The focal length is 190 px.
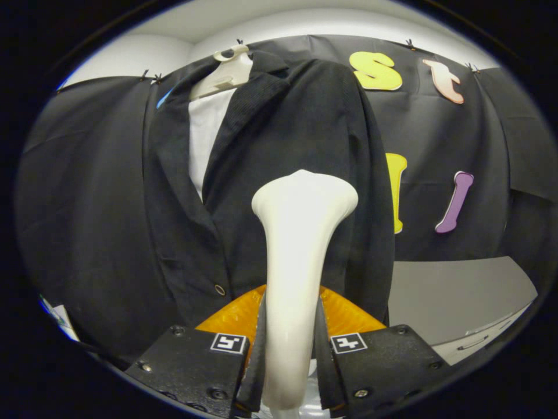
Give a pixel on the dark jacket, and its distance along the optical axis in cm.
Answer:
[288,145], 22.7 cm

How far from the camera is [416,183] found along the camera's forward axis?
52.5 centimetres

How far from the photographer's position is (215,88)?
0.24m

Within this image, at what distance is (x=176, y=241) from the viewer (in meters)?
0.29

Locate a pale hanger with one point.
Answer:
(227, 73)

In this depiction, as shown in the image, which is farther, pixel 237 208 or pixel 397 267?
pixel 397 267

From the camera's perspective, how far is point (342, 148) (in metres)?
0.23

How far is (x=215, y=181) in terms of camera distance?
0.810ft

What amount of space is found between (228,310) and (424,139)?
0.75 m

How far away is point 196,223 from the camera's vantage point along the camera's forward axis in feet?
0.84

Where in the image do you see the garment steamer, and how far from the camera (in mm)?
(300,262), 118 mm

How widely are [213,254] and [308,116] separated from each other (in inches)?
10.32

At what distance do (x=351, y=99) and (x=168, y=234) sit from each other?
38.7cm

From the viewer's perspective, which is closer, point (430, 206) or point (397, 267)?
point (397, 267)

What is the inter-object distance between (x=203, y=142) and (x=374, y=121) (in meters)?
0.27

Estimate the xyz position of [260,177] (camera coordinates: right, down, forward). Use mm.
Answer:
(-24, -47, 235)

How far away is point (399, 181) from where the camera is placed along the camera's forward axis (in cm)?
54.2

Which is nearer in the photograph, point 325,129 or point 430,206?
point 325,129

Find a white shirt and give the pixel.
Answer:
(203, 134)

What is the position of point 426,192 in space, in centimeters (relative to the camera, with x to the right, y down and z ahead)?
(53.4, -7.5, 52.1)

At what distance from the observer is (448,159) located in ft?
1.47
